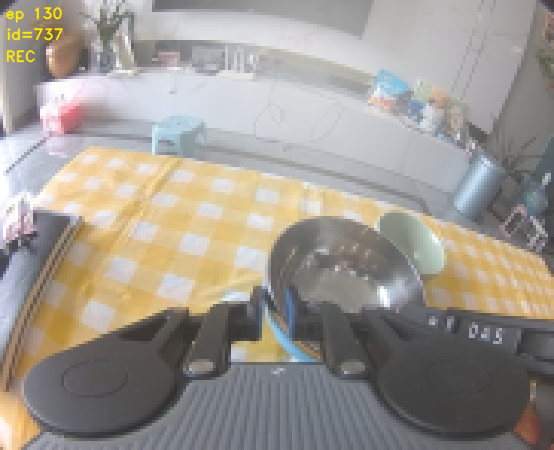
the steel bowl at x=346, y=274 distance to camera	21.2 cm
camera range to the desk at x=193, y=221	29.9 cm
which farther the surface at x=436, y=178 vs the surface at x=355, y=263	the surface at x=436, y=178
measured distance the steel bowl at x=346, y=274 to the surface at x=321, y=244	3.3 cm
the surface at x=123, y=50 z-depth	112.4 cm
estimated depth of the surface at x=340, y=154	140.4 cm
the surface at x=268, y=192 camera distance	36.6 cm
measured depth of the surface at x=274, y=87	118.3 cm
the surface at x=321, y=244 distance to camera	21.3 cm
